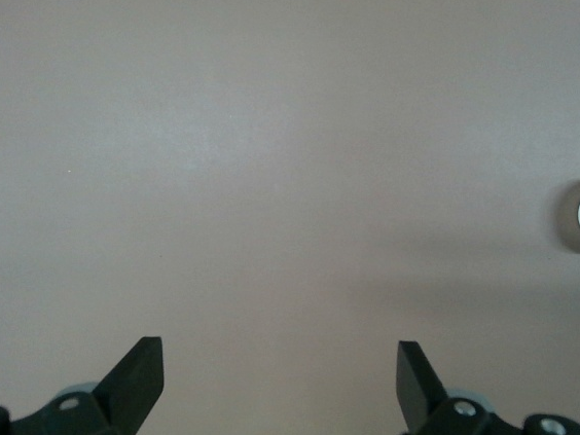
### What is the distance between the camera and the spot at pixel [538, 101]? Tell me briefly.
Around 60.0 cm.

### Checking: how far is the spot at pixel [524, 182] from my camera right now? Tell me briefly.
Depth: 61.2 cm.

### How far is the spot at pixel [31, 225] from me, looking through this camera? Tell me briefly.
68.5 cm.

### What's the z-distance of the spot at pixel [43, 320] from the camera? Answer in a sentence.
The spot at pixel [43, 320] sits about 69.8 cm away.

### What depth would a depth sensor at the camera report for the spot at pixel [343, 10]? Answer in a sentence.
Its depth is about 61.3 cm.

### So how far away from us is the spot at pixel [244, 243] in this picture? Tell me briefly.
Approximately 65.7 cm.

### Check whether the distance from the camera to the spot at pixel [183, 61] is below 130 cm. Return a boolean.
true

